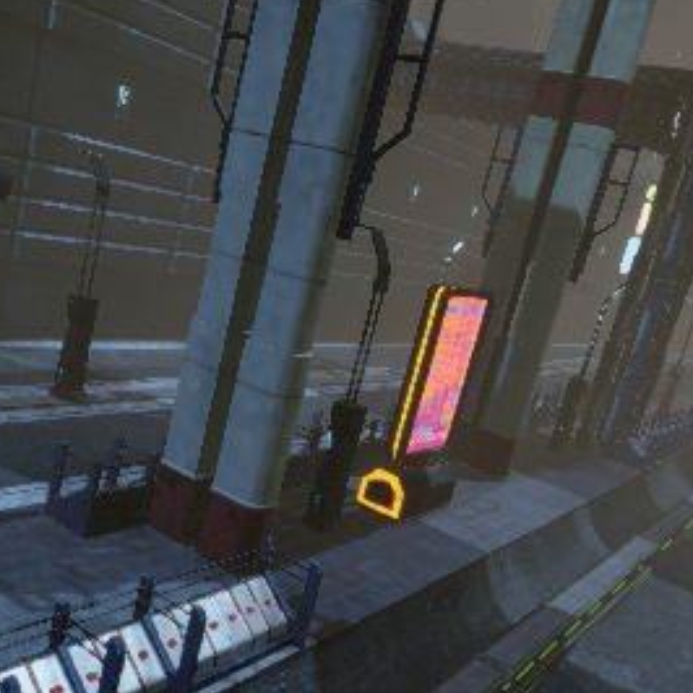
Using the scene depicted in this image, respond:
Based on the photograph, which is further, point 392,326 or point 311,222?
point 392,326

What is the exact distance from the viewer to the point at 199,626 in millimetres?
9004

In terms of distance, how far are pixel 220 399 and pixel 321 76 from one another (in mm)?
5023

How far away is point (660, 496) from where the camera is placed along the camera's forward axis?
1096 inches

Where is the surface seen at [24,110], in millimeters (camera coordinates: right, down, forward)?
(-8423, -6065, 21931)

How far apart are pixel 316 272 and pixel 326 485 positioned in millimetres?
4783

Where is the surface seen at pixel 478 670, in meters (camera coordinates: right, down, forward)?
(2.00, 5.02, 12.58)

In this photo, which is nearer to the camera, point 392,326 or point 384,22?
point 384,22

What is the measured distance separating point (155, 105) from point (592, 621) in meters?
18.8

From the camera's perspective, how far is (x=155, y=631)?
9463 mm

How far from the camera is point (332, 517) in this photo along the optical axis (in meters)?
15.5

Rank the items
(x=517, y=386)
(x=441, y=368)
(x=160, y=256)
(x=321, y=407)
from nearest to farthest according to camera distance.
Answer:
1. (x=517, y=386)
2. (x=321, y=407)
3. (x=160, y=256)
4. (x=441, y=368)

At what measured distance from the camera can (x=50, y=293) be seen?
24151 millimetres

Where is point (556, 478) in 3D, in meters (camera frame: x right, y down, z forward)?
(5.93, 3.81, 23.74)

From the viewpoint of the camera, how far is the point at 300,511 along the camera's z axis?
16.2m

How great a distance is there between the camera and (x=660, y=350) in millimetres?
29275

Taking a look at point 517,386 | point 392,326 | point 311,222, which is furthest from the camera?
point 392,326

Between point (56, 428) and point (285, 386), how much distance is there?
7352mm

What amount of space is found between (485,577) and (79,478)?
8063 mm

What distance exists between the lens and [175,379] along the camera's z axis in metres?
23.9

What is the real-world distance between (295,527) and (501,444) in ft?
26.6

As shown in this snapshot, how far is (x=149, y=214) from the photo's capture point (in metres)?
26.3

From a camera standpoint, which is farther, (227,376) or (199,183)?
(199,183)
